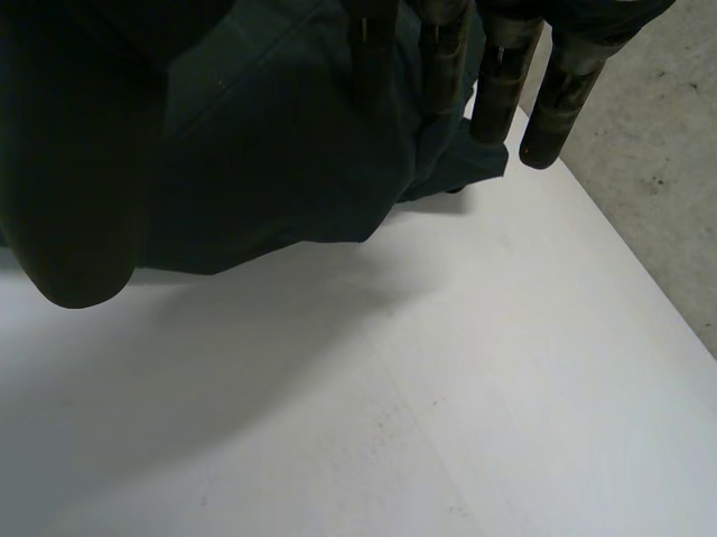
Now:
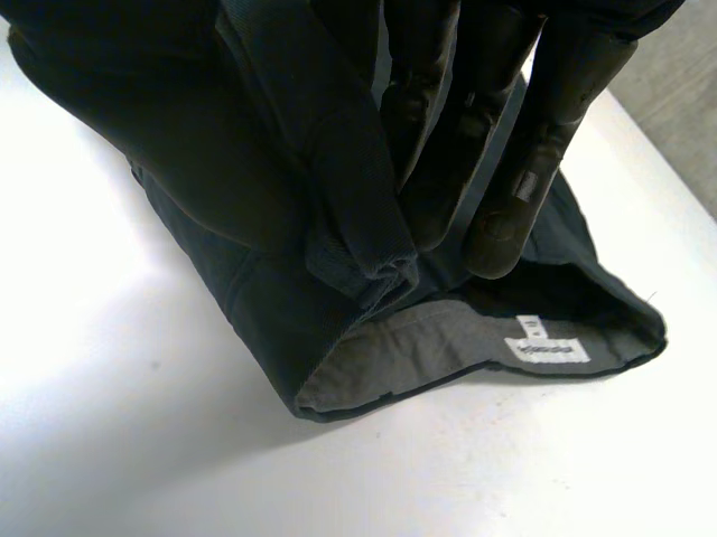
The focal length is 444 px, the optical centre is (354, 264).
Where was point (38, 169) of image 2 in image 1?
out of view
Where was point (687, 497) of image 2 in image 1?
[585, 491]
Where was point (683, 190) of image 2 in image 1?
[563, 170]
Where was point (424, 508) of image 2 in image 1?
out of view
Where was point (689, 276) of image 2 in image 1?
[573, 254]
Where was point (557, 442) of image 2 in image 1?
[450, 459]
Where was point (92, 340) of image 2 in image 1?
out of view
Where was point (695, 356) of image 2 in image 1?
[583, 335]
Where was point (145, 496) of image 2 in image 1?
out of view
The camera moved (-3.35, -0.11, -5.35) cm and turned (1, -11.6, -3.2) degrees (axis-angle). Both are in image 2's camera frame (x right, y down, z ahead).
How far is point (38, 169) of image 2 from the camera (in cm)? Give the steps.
In image 1: out of view, so can't triangulate
Depth by eye ≈ 20.0 cm
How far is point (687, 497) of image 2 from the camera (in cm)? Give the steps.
In image 1: (585, 491)
Lens distortion: small
Corrected for the turn = (585, 491) rotated by (-1, 11.6, 3.2) degrees = (702, 551)
Parallax in y = 551 - 497 = 54 px
Pixels from centre = 551 - 264 = 287 px
Depth = (focal length × move down - pixels from centre × move ahead) / parallax = (444 × (-0.11) - 287 × (-5.35)) / 54 = (-48.84 - (-1535.45)) / 54 = 1486.61 / 54 = 27.5 cm
